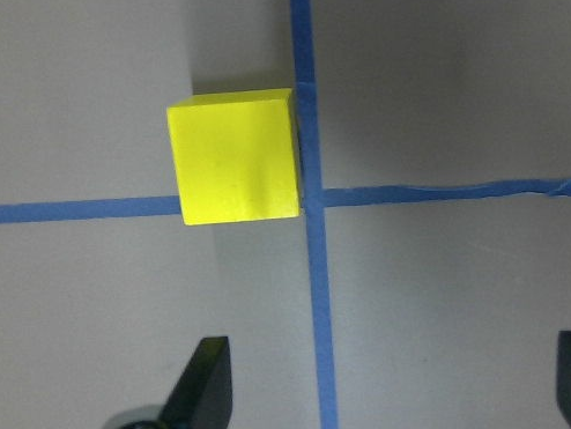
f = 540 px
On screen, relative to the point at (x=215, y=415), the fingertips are higher.
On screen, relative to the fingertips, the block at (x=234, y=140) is higher.
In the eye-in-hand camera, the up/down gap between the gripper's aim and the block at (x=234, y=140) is 5.6cm up.
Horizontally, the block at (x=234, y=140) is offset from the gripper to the left.
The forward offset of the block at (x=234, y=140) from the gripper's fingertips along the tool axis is 6.8cm.
